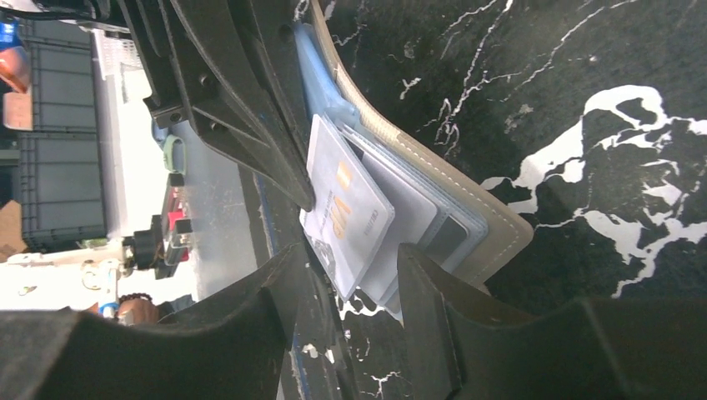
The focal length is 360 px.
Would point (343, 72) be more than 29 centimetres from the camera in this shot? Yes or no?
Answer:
No
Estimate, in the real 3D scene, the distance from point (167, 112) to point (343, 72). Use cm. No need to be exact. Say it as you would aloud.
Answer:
Ten centimetres
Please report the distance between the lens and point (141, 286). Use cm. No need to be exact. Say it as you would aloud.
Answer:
One hundred ten centimetres
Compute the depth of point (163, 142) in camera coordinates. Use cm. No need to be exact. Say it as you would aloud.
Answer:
Eighty-one centimetres
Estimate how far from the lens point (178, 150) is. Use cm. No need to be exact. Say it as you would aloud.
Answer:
Seventy-five centimetres
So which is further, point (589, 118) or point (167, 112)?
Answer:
Point (167, 112)
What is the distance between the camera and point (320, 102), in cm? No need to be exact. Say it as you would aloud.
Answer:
Sixteen centimetres
